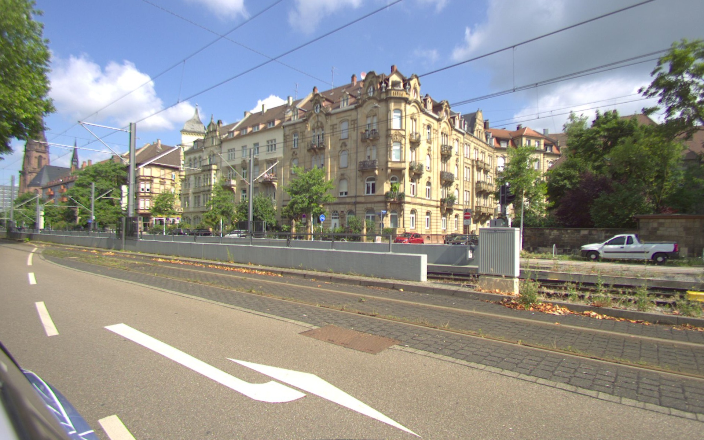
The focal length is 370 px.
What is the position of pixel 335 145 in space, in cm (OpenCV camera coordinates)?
(-136, -905, 4661)

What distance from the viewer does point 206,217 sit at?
2180 inches

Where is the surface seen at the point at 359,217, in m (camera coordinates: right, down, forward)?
(1.58, -0.15, 43.64)

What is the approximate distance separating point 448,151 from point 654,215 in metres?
29.2

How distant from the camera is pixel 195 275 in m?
10.8

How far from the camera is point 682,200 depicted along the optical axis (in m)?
35.9

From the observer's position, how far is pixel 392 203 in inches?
1638

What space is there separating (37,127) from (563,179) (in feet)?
142

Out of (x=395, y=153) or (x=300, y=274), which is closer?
(x=300, y=274)

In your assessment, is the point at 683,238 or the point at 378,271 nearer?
the point at 378,271

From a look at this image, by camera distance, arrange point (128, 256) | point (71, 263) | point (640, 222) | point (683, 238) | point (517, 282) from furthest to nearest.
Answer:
point (640, 222) → point (683, 238) → point (128, 256) → point (71, 263) → point (517, 282)

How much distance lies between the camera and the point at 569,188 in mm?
30115

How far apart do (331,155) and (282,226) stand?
11013mm

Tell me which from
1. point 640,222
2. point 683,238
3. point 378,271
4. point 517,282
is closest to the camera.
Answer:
point 517,282

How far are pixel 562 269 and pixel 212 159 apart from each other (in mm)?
61629

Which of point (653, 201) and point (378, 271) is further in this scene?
point (653, 201)

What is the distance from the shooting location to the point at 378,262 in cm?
954

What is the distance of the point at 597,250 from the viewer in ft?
67.3

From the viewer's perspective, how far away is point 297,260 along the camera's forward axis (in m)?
11.4

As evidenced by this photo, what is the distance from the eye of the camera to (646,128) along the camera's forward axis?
29536 millimetres

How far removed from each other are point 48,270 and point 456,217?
163 ft

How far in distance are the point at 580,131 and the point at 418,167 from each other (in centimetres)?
1666

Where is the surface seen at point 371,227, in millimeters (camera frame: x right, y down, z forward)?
(2553, 838, 37330)
